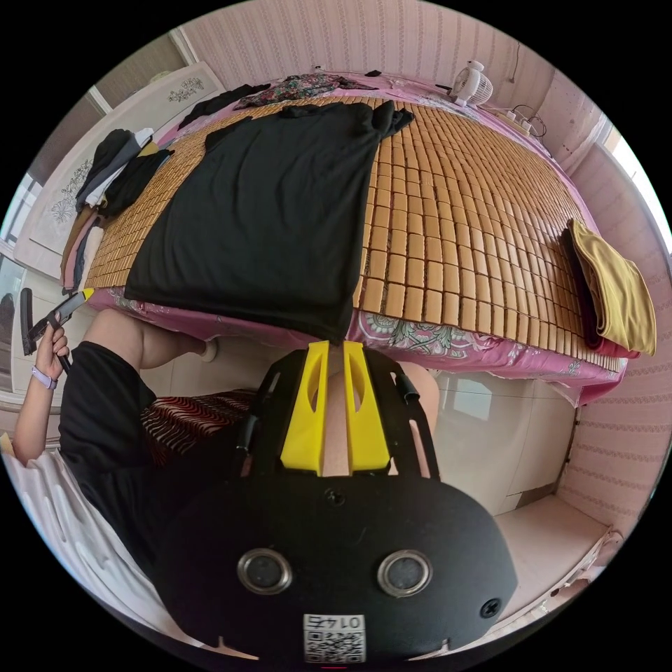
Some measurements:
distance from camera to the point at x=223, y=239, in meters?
0.291 meters
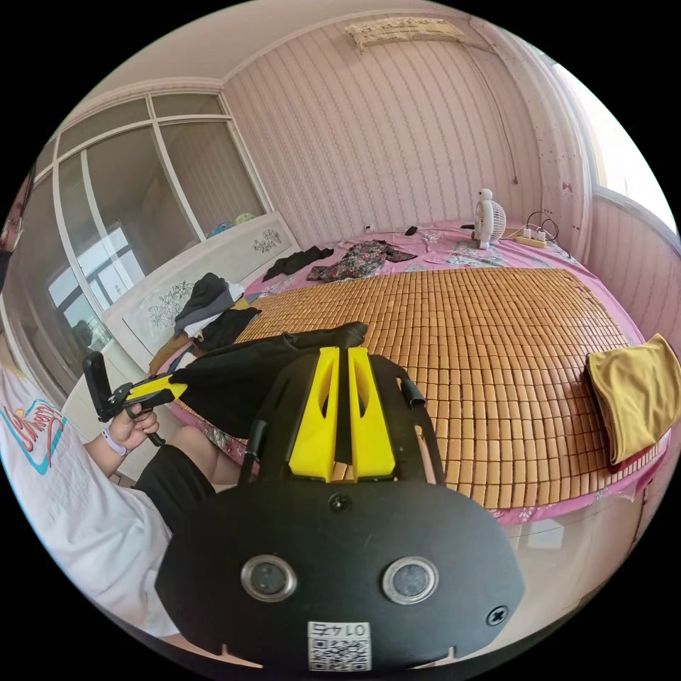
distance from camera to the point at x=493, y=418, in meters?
0.330 meters
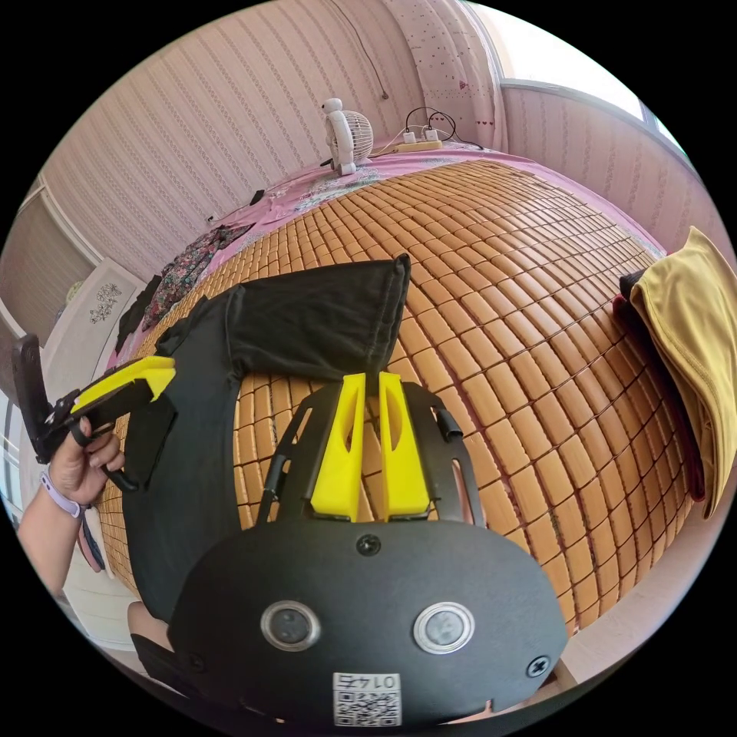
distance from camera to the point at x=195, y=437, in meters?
0.254 meters
